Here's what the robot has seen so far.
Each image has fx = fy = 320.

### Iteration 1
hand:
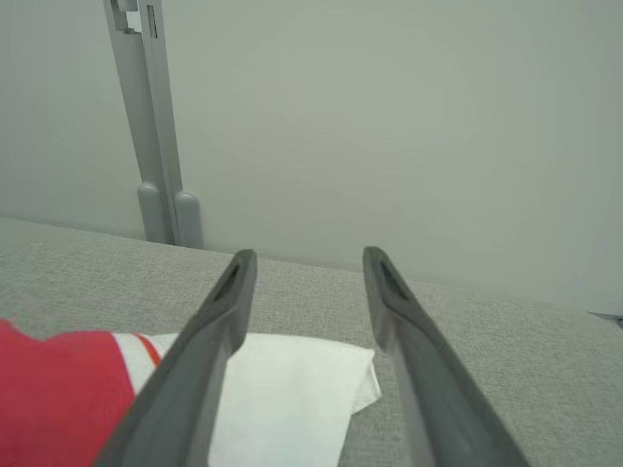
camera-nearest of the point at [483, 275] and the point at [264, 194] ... The point at [264, 194]
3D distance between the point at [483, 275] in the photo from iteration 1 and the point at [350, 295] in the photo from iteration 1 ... 46.1 cm
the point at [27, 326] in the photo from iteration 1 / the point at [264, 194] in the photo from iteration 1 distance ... 37.6 cm

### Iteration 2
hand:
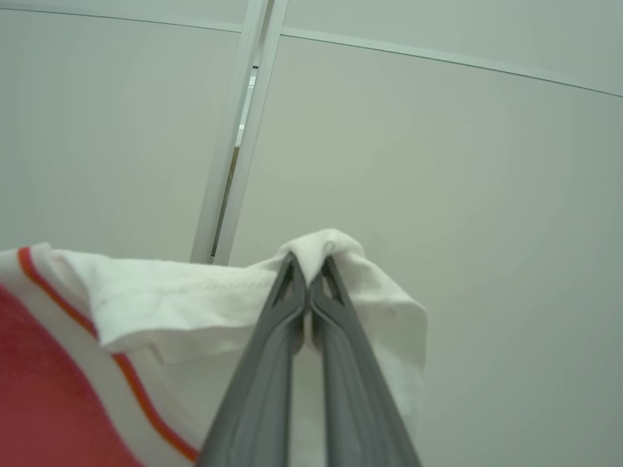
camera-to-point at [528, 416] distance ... 60.3 cm
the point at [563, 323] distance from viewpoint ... 61.6 cm
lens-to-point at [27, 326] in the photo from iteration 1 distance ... 18.4 cm
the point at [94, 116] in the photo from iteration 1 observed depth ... 47.1 cm
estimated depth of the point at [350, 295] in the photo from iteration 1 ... 25.5 cm
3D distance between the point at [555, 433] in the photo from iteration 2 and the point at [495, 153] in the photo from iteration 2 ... 54.3 cm
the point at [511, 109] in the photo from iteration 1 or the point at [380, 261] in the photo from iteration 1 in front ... The point at [380, 261] in the photo from iteration 1
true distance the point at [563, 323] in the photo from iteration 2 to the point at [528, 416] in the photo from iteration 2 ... 18.7 cm
